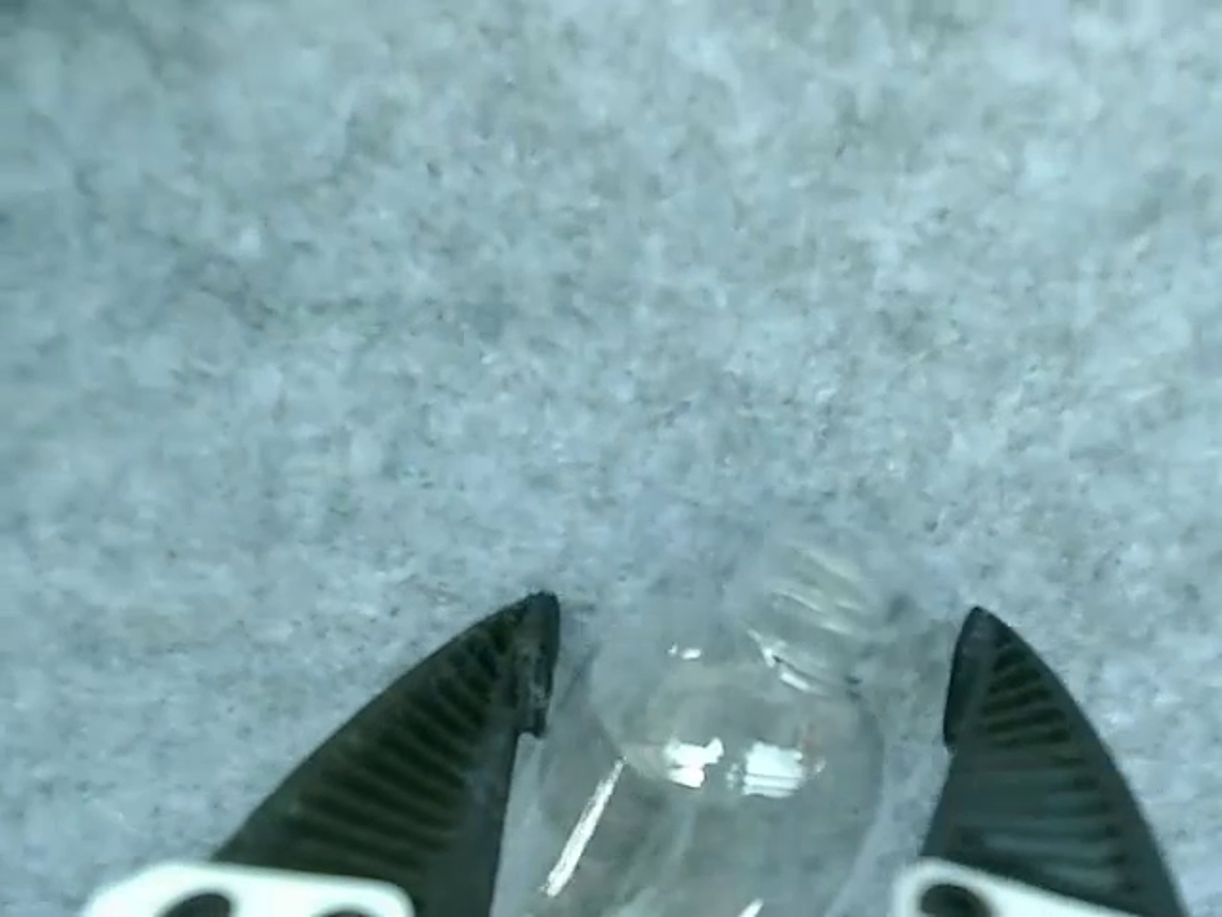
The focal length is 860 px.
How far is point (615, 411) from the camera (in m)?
0.110
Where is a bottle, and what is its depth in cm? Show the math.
Location: (722, 736)
Edge pixels: (556, 723), (879, 733)
Span in the image = √((879 - 556)² + (733 - 723)²) = 323 px
Real span ≈ 4.7 cm
Depth = focal length · real span / span in the image = 860 · 4.7 / 323 = 12.5 cm
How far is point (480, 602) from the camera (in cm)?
12.0
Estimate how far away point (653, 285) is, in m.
0.105
